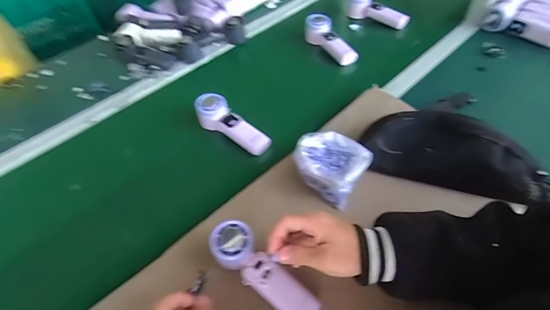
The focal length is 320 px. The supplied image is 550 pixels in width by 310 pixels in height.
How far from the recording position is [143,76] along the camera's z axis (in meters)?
0.784

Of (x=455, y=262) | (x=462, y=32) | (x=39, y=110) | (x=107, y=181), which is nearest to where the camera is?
(x=455, y=262)

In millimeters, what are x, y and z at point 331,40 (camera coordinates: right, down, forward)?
(138, -279, 769)

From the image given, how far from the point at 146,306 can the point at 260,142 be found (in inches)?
12.56

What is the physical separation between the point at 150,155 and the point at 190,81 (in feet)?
0.762

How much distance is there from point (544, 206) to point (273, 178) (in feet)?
1.160

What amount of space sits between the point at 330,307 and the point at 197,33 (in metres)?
0.729

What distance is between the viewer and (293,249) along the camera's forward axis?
1.222 ft

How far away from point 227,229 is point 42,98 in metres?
0.626

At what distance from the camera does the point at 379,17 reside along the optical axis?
841mm

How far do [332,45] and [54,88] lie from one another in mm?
684

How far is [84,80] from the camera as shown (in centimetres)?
78.4

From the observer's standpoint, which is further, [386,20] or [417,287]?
[386,20]

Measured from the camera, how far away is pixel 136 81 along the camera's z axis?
77.3 centimetres

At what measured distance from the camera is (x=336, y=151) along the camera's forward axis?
51.9cm

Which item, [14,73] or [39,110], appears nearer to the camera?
[39,110]

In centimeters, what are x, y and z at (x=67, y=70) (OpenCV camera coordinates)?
(-54.3, -22.0, 82.9)

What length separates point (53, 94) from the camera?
0.757 m

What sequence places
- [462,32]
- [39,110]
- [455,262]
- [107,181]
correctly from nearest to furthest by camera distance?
1. [455,262]
2. [107,181]
3. [39,110]
4. [462,32]

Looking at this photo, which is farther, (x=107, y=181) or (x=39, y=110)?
(x=39, y=110)

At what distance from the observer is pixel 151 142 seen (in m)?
0.641

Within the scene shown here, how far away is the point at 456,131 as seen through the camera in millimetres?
482

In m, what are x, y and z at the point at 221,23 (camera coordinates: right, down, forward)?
(-0.143, -0.347, 0.838)
